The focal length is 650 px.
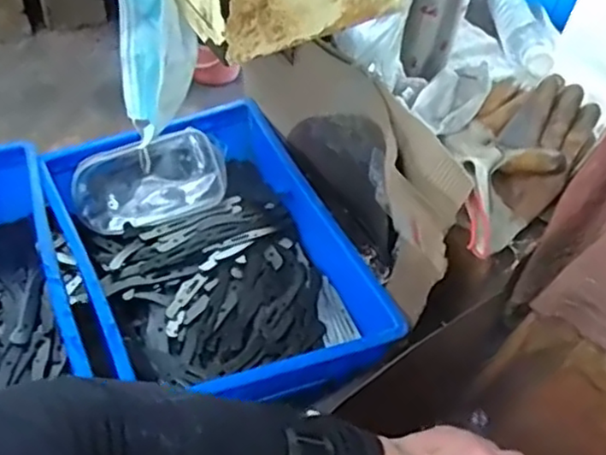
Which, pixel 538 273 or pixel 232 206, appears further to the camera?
pixel 232 206

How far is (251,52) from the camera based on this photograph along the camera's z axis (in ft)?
1.768

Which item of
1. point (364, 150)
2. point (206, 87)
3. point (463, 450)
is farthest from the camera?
point (206, 87)

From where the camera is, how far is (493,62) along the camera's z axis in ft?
2.577

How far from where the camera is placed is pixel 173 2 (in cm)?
54.8

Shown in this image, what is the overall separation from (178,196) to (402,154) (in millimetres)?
355

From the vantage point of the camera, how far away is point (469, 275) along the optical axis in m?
0.694

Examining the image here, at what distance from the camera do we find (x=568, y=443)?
0.606m

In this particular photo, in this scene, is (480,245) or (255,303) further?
(255,303)

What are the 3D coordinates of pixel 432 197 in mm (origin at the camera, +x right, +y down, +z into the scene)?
(121, -27, 603)

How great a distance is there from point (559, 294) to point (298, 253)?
0.365m

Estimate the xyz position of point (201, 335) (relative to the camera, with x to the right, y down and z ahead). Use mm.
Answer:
(-117, 125, 750)

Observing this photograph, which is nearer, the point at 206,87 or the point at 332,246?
the point at 332,246

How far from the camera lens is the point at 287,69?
0.795m

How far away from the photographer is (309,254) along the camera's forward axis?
0.835 m

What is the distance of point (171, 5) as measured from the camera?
551mm

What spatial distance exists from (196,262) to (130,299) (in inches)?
3.58

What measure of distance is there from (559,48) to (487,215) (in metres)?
0.295

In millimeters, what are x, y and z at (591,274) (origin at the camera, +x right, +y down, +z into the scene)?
(234, 38, 526)

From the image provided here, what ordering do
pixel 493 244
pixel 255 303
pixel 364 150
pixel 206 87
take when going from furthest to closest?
pixel 206 87
pixel 255 303
pixel 364 150
pixel 493 244

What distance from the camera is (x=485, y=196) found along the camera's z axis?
23.06 inches

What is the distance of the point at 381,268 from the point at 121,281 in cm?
32.2

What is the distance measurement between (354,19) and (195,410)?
0.378 meters
